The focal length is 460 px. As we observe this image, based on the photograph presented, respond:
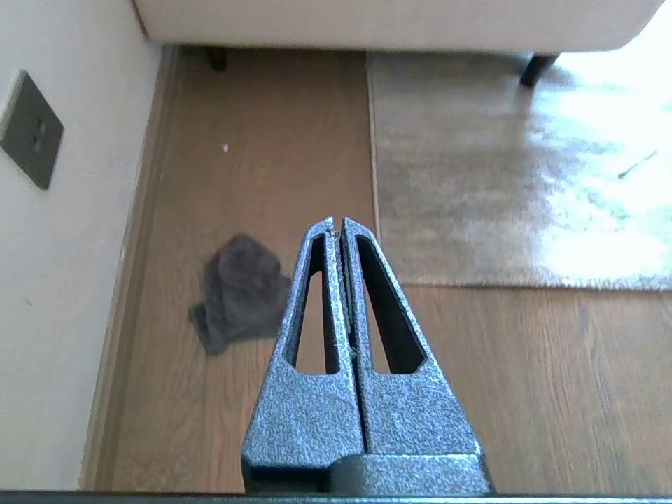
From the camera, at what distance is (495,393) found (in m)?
0.726

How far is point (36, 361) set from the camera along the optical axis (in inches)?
17.56

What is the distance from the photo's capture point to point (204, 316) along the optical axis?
721 millimetres

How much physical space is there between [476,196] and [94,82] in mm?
647

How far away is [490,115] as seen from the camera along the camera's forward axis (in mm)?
942

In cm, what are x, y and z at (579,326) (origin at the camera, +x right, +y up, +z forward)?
(39.8, -12.3, 78.4)

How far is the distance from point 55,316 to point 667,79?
4.030 ft

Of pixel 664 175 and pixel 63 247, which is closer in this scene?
pixel 63 247

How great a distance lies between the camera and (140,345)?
68.9cm

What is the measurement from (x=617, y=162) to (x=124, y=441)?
3.267ft

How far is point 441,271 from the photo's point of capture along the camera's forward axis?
31.19 inches

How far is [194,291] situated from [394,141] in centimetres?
46.8

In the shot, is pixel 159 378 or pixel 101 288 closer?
pixel 101 288

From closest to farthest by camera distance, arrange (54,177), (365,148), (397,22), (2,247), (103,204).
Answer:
1. (2,247)
2. (54,177)
3. (103,204)
4. (397,22)
5. (365,148)

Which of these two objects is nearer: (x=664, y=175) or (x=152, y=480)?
(x=152, y=480)

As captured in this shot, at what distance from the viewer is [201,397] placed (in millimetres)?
671

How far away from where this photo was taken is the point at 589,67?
102.2 cm

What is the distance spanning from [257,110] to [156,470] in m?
0.659

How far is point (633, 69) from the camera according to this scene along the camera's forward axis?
3.383ft

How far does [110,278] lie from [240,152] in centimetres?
34.7

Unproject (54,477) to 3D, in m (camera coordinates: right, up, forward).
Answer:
(-0.323, -0.258, 0.491)

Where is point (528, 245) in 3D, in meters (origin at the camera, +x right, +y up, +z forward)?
(0.333, 0.011, 0.827)

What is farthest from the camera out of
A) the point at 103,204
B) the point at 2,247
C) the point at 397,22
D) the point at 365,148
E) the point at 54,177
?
the point at 365,148
